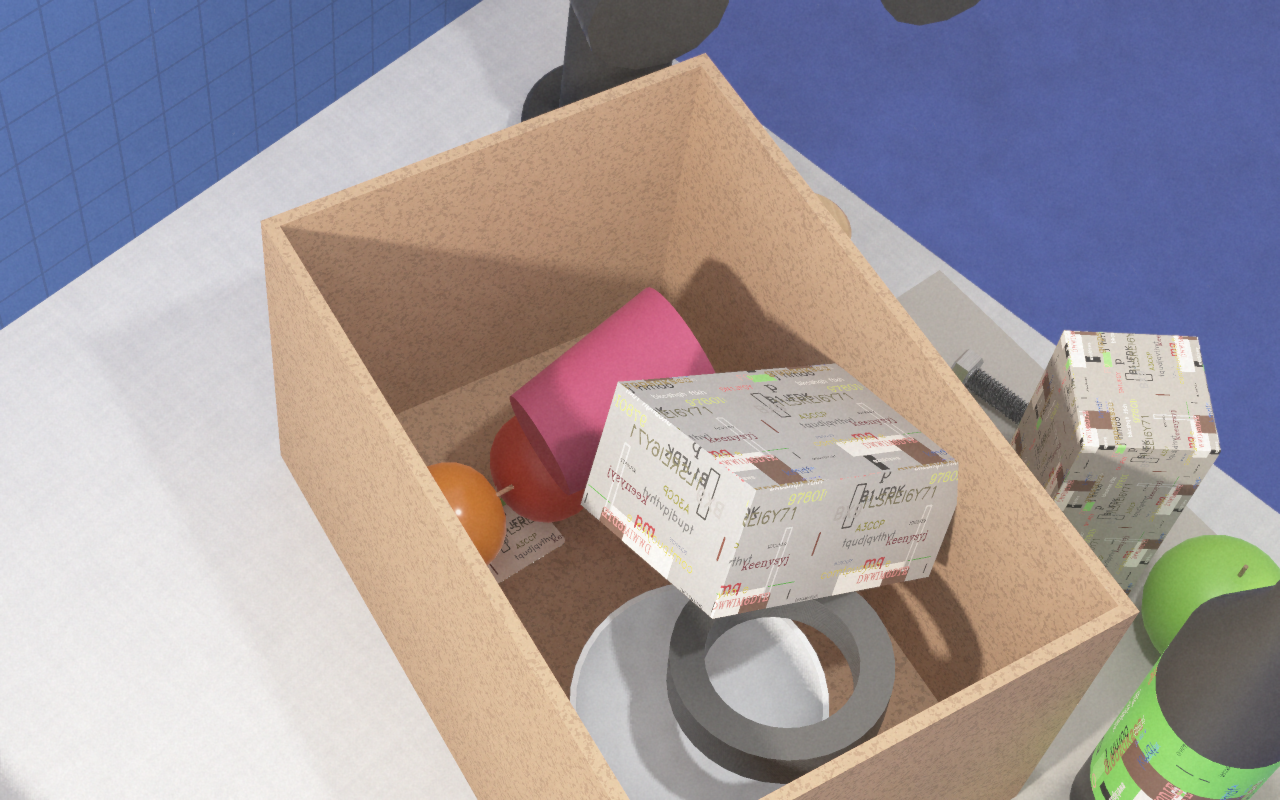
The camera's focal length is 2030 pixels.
### Estimate the camera's range to the spot at pixel column 565, row 399.
106.2 centimetres

### The box at pixel column 770, row 486 vs the spot at pixel column 508, row 573: is the first one nearer the camera?
yes

### Is the spot at pixel column 634, row 268 at a shallower depth than the spot at pixel column 954, row 177?
yes

### How far from the camera would you say the spot at pixel column 402, row 635 is?
108.2 centimetres

